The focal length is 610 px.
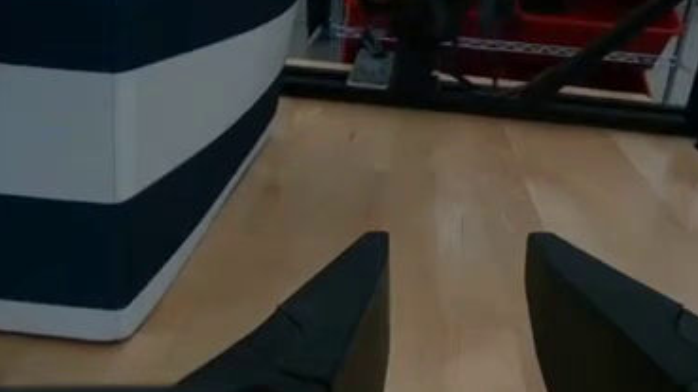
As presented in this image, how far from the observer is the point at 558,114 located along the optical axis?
0.73 m

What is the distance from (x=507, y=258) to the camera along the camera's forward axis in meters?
0.44

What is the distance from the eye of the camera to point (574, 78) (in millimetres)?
723

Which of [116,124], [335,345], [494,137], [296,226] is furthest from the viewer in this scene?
[494,137]

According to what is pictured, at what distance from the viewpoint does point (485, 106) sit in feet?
2.39

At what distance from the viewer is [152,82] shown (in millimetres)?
288

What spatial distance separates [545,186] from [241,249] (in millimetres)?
285

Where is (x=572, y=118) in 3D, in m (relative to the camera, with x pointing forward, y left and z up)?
(0.726, -0.275, 0.095)

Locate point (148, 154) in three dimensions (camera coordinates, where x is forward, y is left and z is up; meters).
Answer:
(0.307, 0.096, 0.021)

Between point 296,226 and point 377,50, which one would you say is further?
point 377,50

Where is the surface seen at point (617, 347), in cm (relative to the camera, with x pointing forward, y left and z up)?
(7.0, -3.2, -1.8)

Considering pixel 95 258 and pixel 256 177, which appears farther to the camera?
pixel 256 177

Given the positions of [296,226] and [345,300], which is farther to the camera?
[296,226]

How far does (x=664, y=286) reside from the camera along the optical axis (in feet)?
1.35

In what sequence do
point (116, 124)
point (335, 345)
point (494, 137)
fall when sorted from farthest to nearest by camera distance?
point (494, 137) → point (116, 124) → point (335, 345)

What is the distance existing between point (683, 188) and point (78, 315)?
52.6cm

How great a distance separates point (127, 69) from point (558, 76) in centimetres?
58.6

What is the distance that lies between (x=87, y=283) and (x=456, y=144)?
1.343 feet

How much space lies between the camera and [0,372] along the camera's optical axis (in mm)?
318

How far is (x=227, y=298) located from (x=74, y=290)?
0.290 ft

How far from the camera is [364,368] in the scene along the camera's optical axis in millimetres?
76

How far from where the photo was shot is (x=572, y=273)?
0.282 ft

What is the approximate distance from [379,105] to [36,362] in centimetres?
49.4
